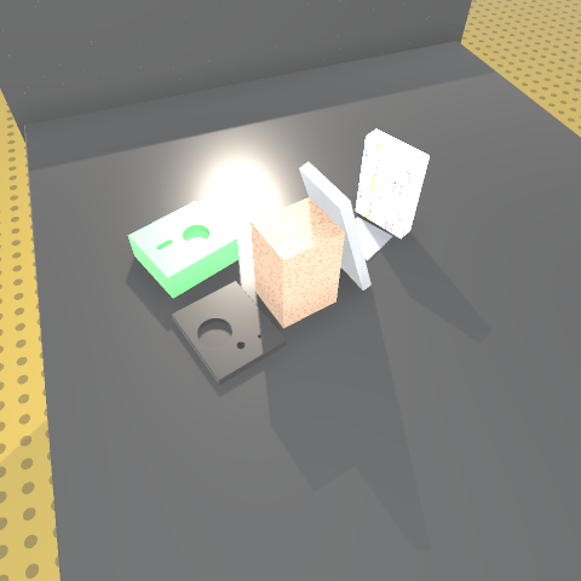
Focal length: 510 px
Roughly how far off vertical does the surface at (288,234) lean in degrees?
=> 90
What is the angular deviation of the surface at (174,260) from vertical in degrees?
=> 90
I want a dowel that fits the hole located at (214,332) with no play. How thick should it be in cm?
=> 3.8
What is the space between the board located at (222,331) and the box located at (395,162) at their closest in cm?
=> 20.0
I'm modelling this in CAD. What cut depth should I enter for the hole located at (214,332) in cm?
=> 0.8
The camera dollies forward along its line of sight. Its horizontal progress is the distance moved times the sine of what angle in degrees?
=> 39
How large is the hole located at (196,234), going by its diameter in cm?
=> 3.3
